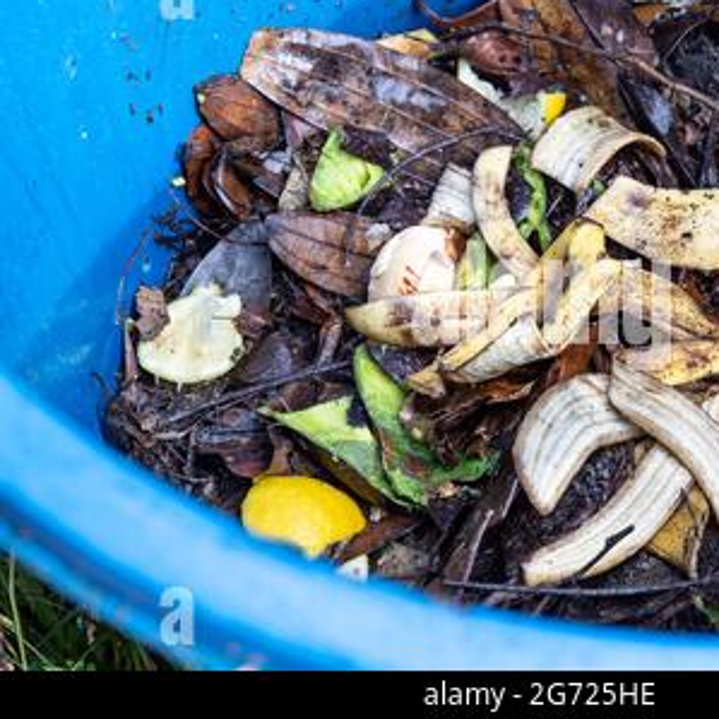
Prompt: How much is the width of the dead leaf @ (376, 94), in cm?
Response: The width of the dead leaf @ (376, 94) is 4.9 cm.

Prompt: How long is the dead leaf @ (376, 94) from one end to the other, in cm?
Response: The real-world length of the dead leaf @ (376, 94) comes to approximately 16.5 cm.

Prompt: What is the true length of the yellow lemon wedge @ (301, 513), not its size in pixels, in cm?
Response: The estimated length of the yellow lemon wedge @ (301, 513) is 6.4 cm.

